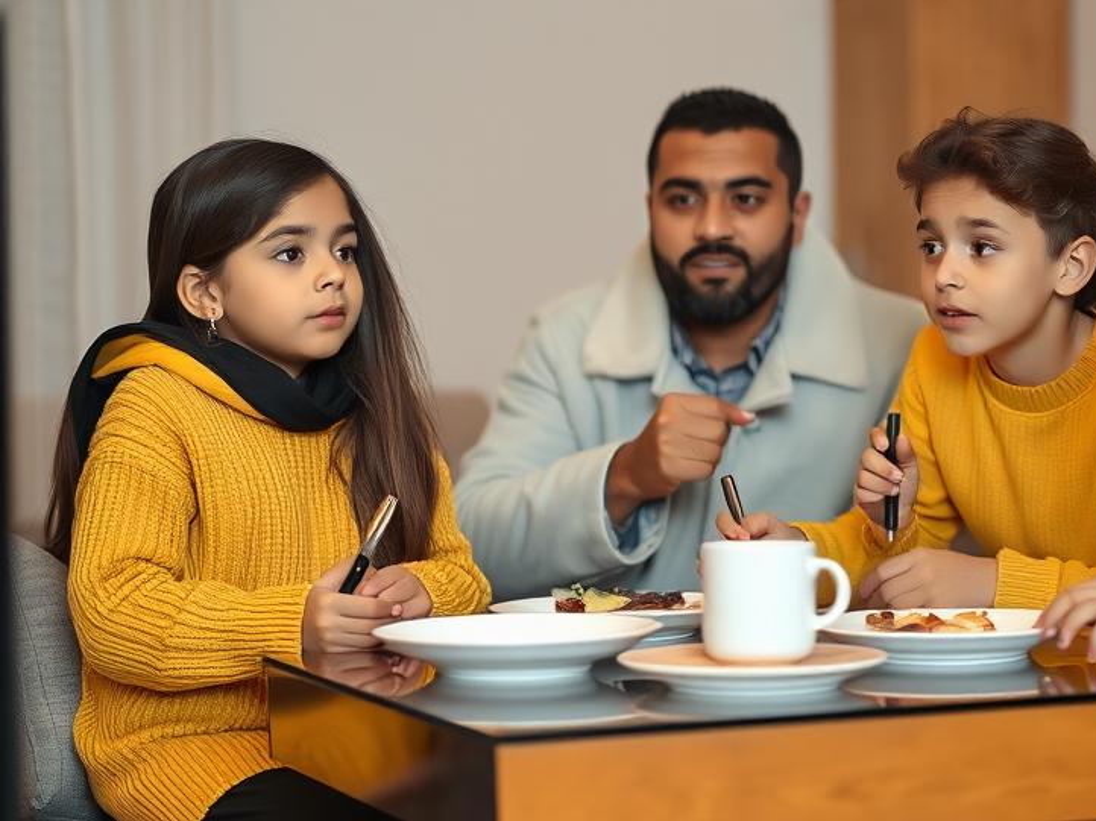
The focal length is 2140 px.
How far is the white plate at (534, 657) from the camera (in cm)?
154.6
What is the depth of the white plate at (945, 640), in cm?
157.9
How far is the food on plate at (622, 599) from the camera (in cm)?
192.1
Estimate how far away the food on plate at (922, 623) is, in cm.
168.3
